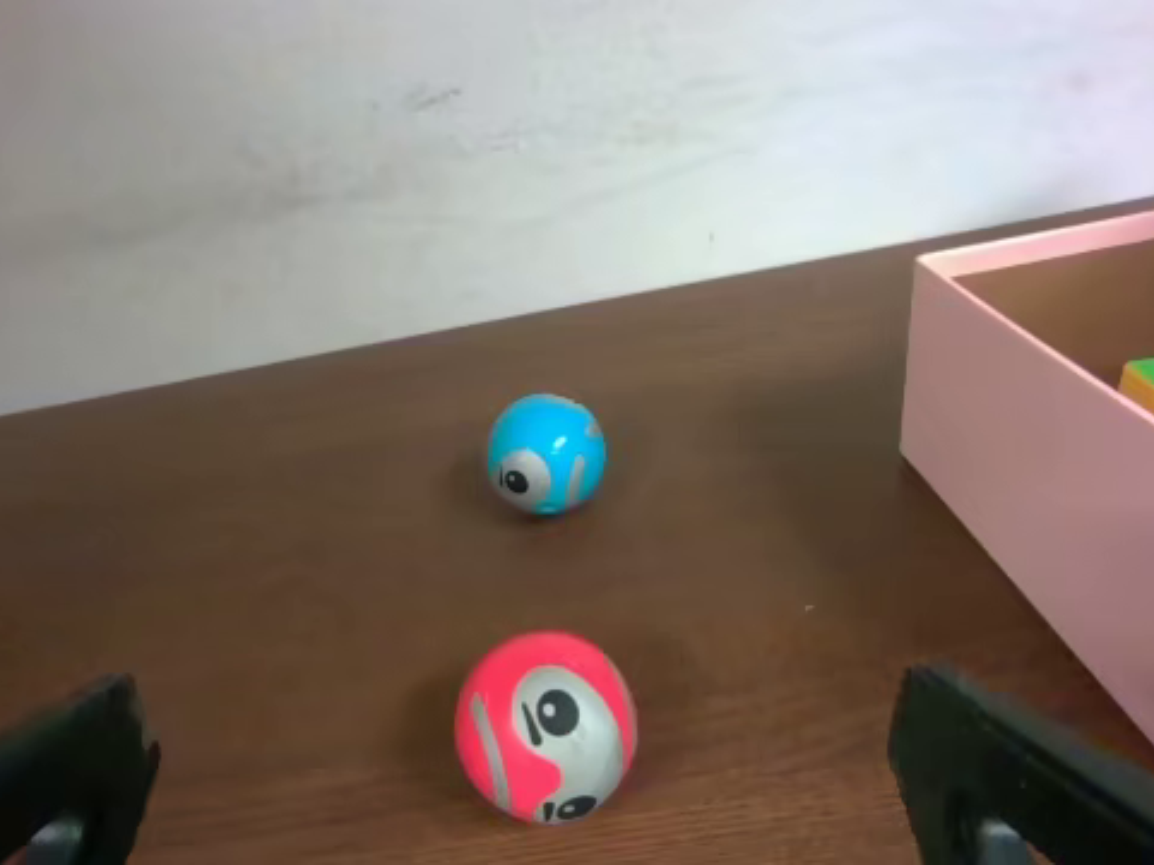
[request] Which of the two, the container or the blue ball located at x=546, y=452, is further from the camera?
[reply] the blue ball
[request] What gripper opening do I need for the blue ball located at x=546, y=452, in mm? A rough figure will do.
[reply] 58 millimeters
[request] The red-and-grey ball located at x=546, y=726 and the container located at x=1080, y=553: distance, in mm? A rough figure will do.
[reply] 189 millimeters
